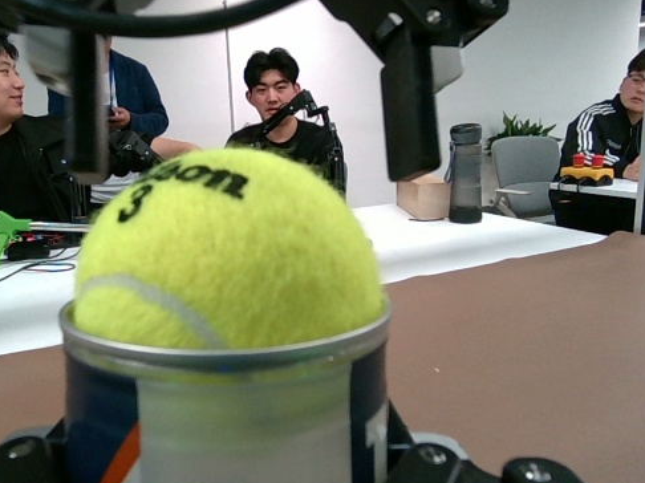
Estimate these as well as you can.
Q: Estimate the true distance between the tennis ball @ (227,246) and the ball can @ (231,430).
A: The estimated distance from the ball can to the tennis ball is 31 mm.
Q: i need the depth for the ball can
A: From the lens, the ball can is about 85 mm away.
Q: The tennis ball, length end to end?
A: At its longest, the tennis ball measures roughly 58 mm.
